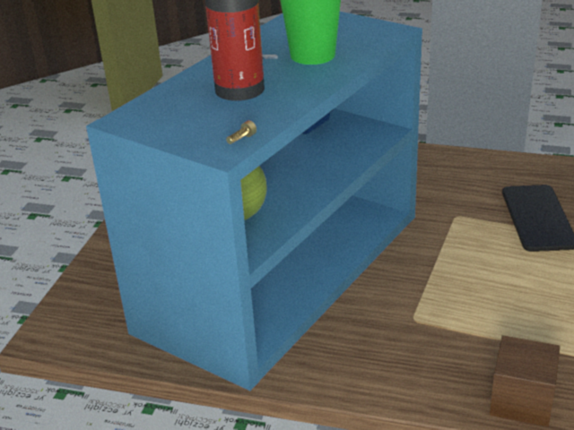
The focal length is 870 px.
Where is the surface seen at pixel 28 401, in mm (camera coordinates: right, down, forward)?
(-673, 487, 2292)

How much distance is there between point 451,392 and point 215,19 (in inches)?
18.87

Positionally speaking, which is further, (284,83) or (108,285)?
(108,285)

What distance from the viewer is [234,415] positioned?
2.21 m

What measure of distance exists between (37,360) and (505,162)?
2.491 feet

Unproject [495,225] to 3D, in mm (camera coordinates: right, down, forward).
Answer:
(295, 15, 1219)

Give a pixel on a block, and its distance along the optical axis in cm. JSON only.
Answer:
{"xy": [525, 381], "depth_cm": 88.8}

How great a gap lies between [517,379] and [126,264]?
0.45 metres

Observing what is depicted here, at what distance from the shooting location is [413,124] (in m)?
1.15

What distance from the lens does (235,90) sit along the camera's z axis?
0.94 metres

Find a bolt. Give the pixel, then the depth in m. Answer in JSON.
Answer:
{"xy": [244, 131], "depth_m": 0.866}

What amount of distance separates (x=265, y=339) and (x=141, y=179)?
0.831ft

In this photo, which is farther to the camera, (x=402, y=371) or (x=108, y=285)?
(x=108, y=285)

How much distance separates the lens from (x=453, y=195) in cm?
129.0

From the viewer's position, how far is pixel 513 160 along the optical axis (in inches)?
53.69

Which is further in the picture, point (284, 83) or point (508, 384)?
point (284, 83)

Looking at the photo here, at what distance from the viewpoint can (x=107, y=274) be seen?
1.17 meters

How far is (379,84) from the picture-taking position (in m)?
1.15

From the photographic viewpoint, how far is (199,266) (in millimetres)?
919
